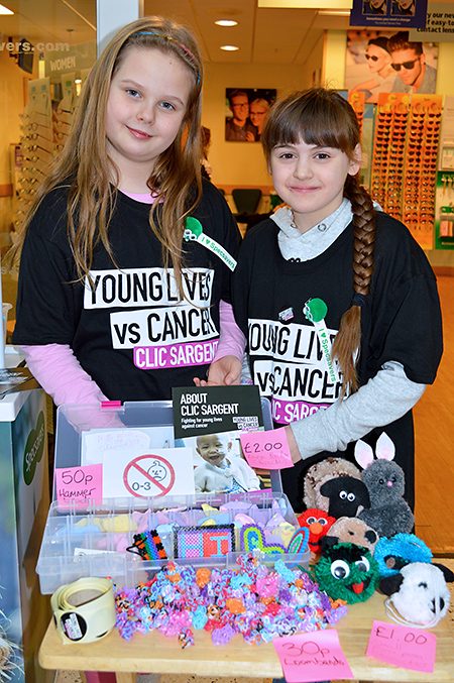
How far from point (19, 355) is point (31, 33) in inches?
48.8

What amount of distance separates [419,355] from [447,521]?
1823mm

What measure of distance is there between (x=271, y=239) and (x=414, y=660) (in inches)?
35.0

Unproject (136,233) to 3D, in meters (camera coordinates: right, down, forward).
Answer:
(-0.18, -0.22, 1.47)

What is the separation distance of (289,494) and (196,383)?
12.2 inches

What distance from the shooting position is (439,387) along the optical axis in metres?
4.77

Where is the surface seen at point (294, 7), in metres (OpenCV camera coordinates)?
(0.54, -2.66, 5.71)

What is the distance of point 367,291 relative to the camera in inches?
54.2

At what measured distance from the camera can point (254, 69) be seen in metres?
10.5

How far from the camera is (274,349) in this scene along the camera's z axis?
58.2 inches

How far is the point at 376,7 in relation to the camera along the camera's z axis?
5.03 meters

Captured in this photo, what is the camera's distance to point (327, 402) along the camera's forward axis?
4.72 feet

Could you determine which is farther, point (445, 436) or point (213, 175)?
point (213, 175)

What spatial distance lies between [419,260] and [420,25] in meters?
4.30

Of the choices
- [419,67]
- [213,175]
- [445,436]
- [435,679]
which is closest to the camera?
[435,679]

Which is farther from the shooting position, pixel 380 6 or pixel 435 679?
pixel 380 6

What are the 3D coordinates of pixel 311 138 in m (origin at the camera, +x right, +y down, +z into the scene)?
(0.16, -0.39, 1.37)

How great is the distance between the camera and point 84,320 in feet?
4.78

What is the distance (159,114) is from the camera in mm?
1372

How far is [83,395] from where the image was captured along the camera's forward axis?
1382 mm

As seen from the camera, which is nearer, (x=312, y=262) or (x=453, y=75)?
(x=312, y=262)

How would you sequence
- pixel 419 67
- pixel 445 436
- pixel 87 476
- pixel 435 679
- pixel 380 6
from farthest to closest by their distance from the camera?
pixel 419 67 > pixel 380 6 > pixel 445 436 > pixel 87 476 > pixel 435 679

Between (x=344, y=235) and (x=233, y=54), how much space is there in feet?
29.5
